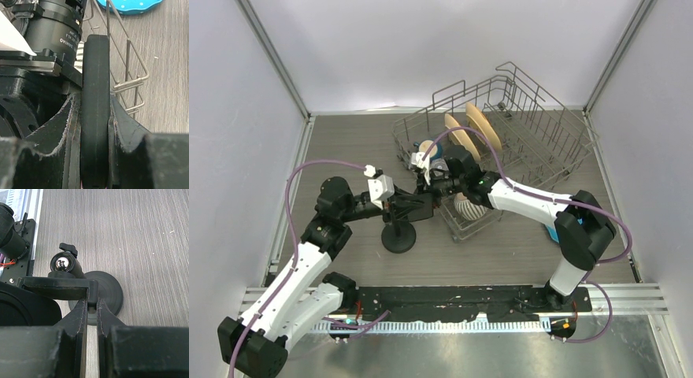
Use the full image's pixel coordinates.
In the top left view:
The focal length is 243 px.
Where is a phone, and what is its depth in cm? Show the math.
Position in the image: (97, 86)
Endpoints: (81, 123), (107, 124)
Apparent span = √((107 - 81)² + (124 - 123)²) = 26 px
Real span ≈ 1.1 cm
Distance = focal length × real span / apparent span = 243 × 1.1 / 26 = 10.3 cm
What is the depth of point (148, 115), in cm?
42.7
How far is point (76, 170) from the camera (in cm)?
8.5
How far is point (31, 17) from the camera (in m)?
0.176
